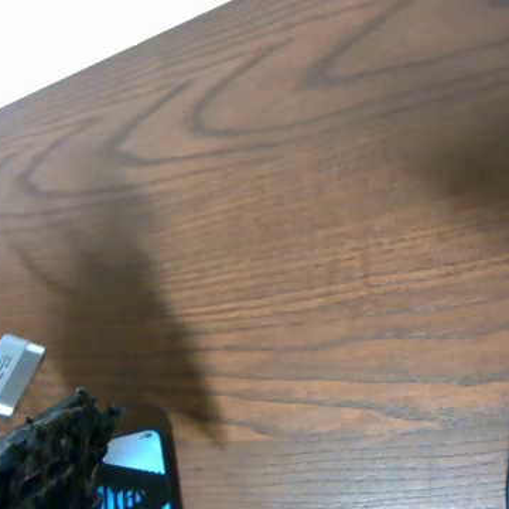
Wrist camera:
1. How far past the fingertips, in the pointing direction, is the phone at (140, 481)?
11.8 cm
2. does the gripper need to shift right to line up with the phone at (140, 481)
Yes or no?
no
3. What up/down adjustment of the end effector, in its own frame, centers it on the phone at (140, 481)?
down: 16.6 cm
